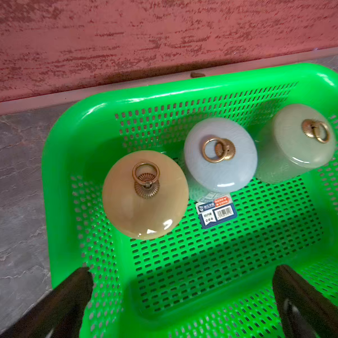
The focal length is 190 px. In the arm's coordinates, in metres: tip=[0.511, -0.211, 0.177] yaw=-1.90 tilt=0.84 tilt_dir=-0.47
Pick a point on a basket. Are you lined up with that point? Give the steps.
Basket: pixel (206, 87)
Where the gripper would land if lowered vertically: (162, 256)
Gap right in the image ~ 0.038 m
Gap up in the image ~ 0.167 m
Image right, in the arm's axes = (cos(yaw), sin(yaw)) = (cos(-1.90), sin(-1.90)) = (-0.323, -0.946)
Image up, in the arm's axes = (-sin(yaw), cos(yaw)) = (0.946, -0.323)
Move = gap right * image right + gap up * image up = 0.038 * (-0.323, -0.946) + 0.167 * (0.946, -0.323) = (0.146, -0.090) m
New position = tip + move = (0.511, -0.211) + (0.146, -0.090) = (0.657, -0.301) m
Distance to move = sqrt(0.146**2 + (-0.090)**2) = 0.172 m
Lined up (within 0.02 m)? 0.172 >= 0.02, so no
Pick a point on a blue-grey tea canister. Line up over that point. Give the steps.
Blue-grey tea canister: pixel (220, 163)
Where the gripper would land if lowered vertically: (162, 256)
Gap right in the image ~ 0.049 m
Gap up in the image ~ 0.083 m
Image right, in the arm's axes = (cos(yaw), sin(yaw)) = (cos(-1.90), sin(-1.90)) = (-0.323, -0.946)
Image up, in the arm's axes = (-sin(yaw), cos(yaw)) = (0.946, -0.323)
Move = gap right * image right + gap up * image up = 0.049 * (-0.323, -0.946) + 0.083 * (0.946, -0.323) = (0.063, -0.073) m
New position = tip + move = (0.511, -0.211) + (0.063, -0.073) = (0.574, -0.284) m
Distance to move = sqrt(0.063**2 + (-0.073)**2) = 0.096 m
Lined up already (within 0.02 m)? 0.096 >= 0.02, so no
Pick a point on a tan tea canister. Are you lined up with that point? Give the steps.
Tan tea canister: pixel (145, 202)
Where the gripper would land if lowered vertically: (162, 256)
Gap right in the image ~ -0.022 m
Gap up in the image ~ 0.045 m
Image right, in the arm's axes = (cos(yaw), sin(yaw)) = (cos(-1.90), sin(-1.90)) = (-0.323, -0.946)
Image up, in the arm's axes = (-sin(yaw), cos(yaw)) = (0.946, -0.323)
Move = gap right * image right + gap up * image up = -0.022 * (-0.323, -0.946) + 0.045 * (0.946, -0.323) = (0.050, 0.006) m
New position = tip + move = (0.511, -0.211) + (0.050, 0.006) = (0.561, -0.205) m
Distance to move = sqrt(0.050**2 + 0.006**2) = 0.050 m
Lined up (within 0.02 m)? 0.050 >= 0.02, so no
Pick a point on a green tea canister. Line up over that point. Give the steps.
Green tea canister: pixel (294, 143)
Where the gripper would land if lowered vertically: (162, 256)
Gap right in the image ~ 0.139 m
Gap up in the image ~ 0.113 m
Image right, in the arm's axes = (cos(yaw), sin(yaw)) = (cos(-1.90), sin(-1.90)) = (-0.323, -0.946)
Image up, in the arm's axes = (-sin(yaw), cos(yaw)) = (0.946, -0.323)
Move = gap right * image right + gap up * image up = 0.139 * (-0.323, -0.946) + 0.113 * (0.946, -0.323) = (0.062, -0.168) m
New position = tip + move = (0.511, -0.211) + (0.062, -0.168) = (0.573, -0.379) m
Distance to move = sqrt(0.062**2 + (-0.168)**2) = 0.179 m
Lined up already (within 0.02 m)? 0.179 >= 0.02, so no
